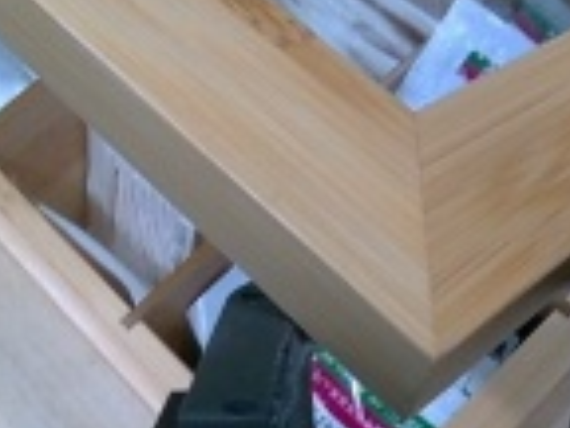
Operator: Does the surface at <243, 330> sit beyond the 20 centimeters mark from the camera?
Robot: no
